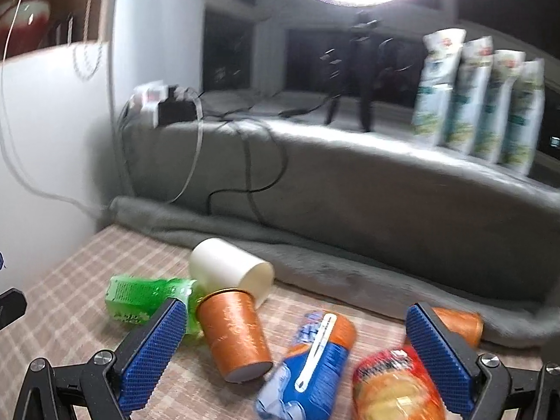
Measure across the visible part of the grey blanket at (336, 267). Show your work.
Physical size ≈ 6.7 cm
Endpoints: (329, 296), (342, 249)
Size in the image = √((342 − 329)² + (296 − 249)²) = 49 px
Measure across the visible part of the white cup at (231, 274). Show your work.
Physical size ≈ 11.3 cm
Endpoints: (190, 254), (269, 293)
Size in the image = √((269 − 190)² + (293 − 254)²) = 88 px
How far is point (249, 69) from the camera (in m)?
0.968
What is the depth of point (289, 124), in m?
0.369
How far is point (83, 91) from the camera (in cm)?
36.0
